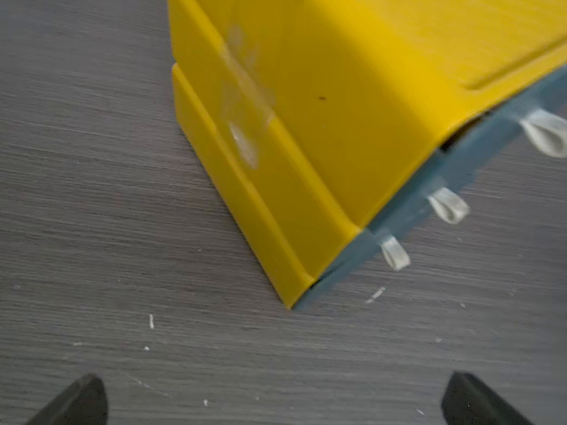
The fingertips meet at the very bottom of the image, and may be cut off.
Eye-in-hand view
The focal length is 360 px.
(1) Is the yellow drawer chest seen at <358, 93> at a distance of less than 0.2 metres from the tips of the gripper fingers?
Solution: yes
